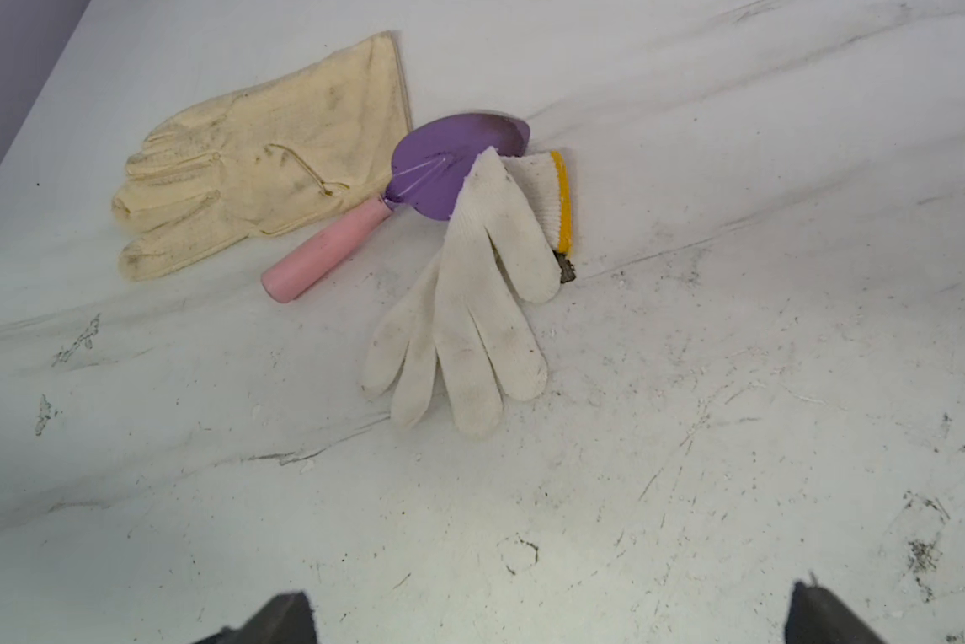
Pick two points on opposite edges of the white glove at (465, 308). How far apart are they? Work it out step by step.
Physical size ≈ 15.5 cm
Edge pixels: (450, 401), (492, 150)
Size in pixels = √((492 − 450)² + (401 − 150)²) = 254 px
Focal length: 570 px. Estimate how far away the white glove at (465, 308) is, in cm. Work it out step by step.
Distance from the camera = focal length × physical size / size in pixels = 570 × 15.5 / 254 = 34.8 cm
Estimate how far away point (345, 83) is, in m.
0.452
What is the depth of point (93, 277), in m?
0.450
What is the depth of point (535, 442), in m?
0.348
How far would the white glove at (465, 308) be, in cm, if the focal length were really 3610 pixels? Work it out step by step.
Distance from the camera = focal length × physical size / size in pixels = 3610 × 15.5 / 254 = 220.3 cm
